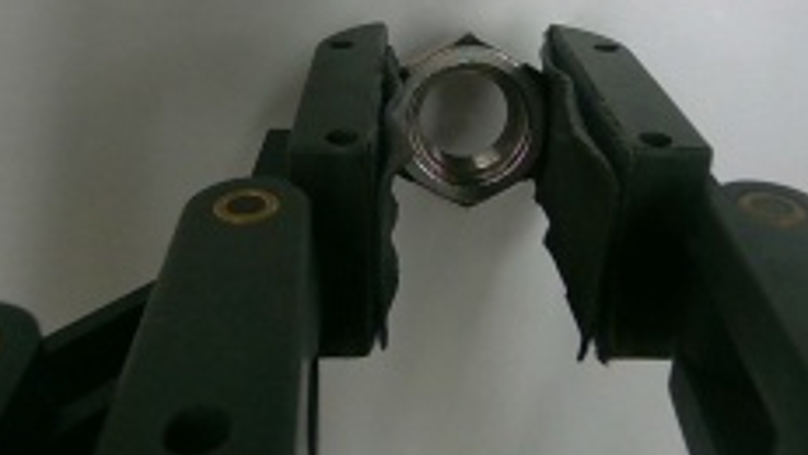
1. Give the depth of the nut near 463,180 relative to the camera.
Estimated at 10 cm.
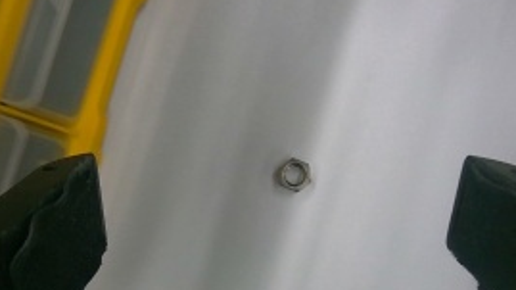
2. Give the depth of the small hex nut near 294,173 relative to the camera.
Estimated at 29 cm.
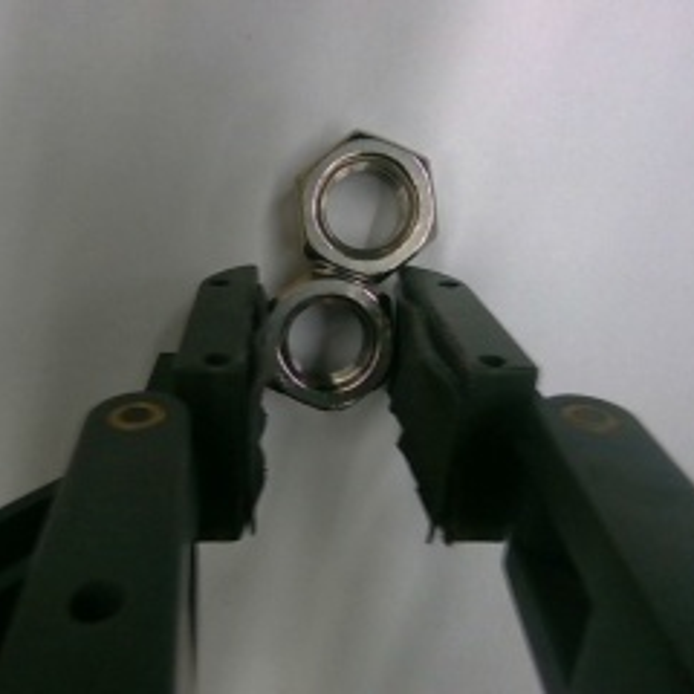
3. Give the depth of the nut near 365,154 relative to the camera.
Estimated at 10 cm.
